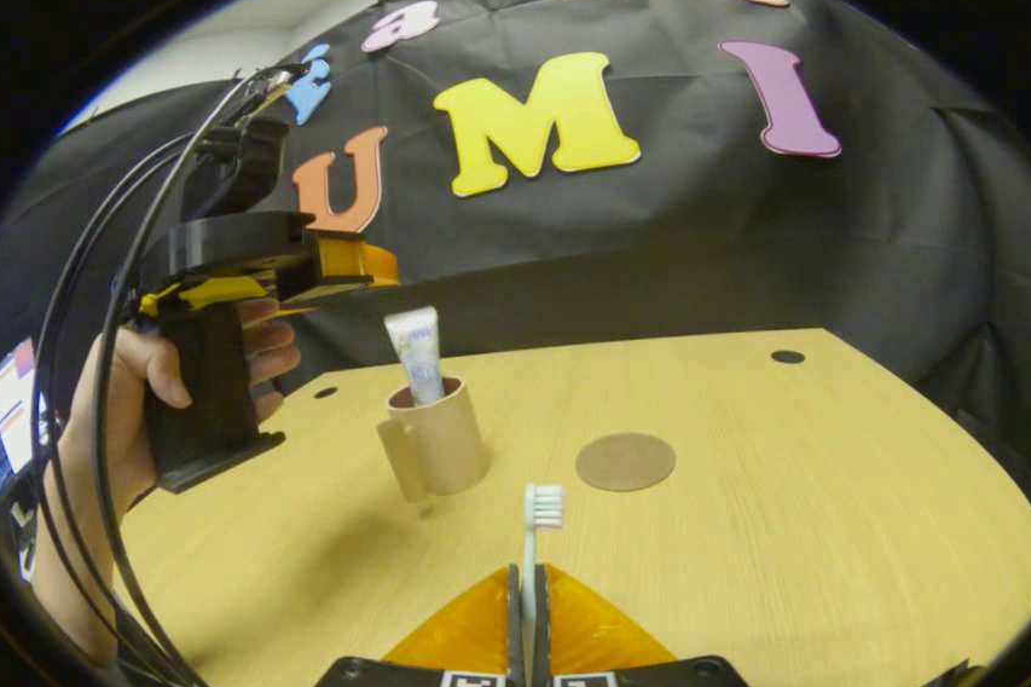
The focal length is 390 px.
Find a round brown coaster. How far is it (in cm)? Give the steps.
Pixel: (625, 462)
Edges: (575, 462), (675, 462)
Size in the image = 675 - 575 = 100 px
Actual size ≈ 9.2 cm
Distance = focal length · actual size / size in the image = 390 · 9.2 / 100 = 35.9 cm
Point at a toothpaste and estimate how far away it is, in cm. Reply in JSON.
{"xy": [418, 356], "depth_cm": 31.0}
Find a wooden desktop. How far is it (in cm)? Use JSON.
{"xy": [787, 535], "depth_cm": 21.5}
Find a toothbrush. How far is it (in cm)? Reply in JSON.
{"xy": [533, 508], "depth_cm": 15.6}
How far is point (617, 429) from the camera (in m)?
0.41
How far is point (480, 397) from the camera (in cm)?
56.5
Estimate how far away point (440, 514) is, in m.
0.32
